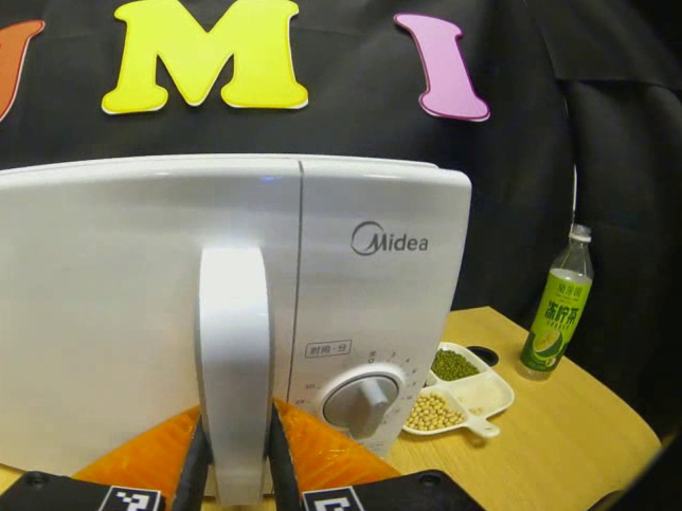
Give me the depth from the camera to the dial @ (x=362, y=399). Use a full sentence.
In this image, the depth of the dial @ (x=362, y=399) is roughly 13.5 cm.

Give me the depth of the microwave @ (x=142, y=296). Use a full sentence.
In this image, the depth of the microwave @ (x=142, y=296) is roughly 10.1 cm.

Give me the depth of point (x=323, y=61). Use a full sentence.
In this image, the depth of point (x=323, y=61) is roughly 48.6 cm.

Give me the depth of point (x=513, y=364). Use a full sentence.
In this image, the depth of point (x=513, y=364) is roughly 39.0 cm.

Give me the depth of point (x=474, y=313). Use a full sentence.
In this image, the depth of point (x=474, y=313) is roughly 56.3 cm.

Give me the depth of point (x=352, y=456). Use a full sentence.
In this image, the depth of point (x=352, y=456) is roughly 9.6 cm.

